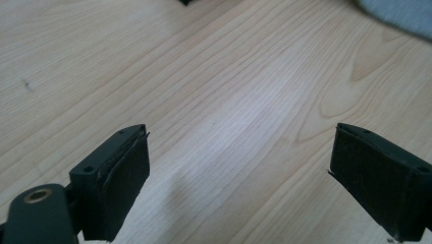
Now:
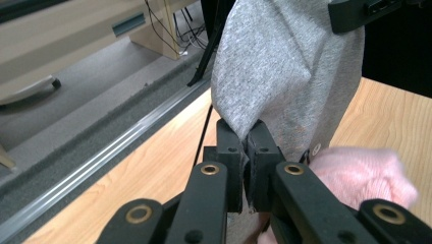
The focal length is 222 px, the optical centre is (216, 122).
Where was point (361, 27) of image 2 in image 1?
moved
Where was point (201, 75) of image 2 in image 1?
out of view
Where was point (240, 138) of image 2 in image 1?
moved
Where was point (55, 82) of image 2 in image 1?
out of view
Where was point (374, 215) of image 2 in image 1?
on the gripper
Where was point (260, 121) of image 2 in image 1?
moved
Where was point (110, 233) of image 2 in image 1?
on the gripper
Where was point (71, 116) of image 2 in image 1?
out of view
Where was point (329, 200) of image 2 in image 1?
on the gripper
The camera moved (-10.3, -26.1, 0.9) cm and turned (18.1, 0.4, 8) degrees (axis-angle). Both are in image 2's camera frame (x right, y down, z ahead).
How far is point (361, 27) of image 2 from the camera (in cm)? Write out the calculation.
Same point in image 1: it moved, so can't triangulate
Estimated depth ≈ 15.5 cm
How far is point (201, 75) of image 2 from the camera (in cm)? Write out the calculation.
Same point in image 1: out of view, so can't triangulate
Estimated depth ≈ 143.1 cm
